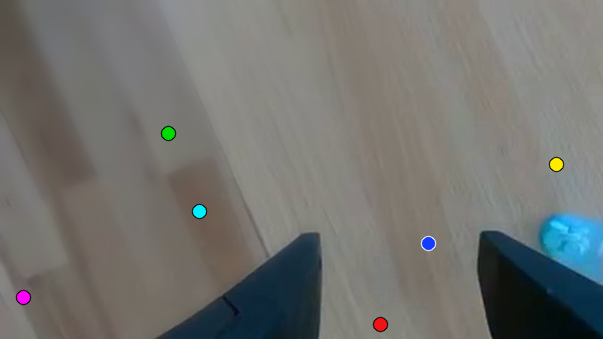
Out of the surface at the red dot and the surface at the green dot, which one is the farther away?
surface at the green dot
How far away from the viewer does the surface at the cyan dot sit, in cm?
37.9
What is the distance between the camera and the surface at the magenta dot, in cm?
38.5
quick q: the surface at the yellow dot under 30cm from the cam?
Yes.
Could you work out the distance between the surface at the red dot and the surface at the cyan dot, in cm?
19.3
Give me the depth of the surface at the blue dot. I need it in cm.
22.6
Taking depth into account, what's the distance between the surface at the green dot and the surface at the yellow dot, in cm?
26.8
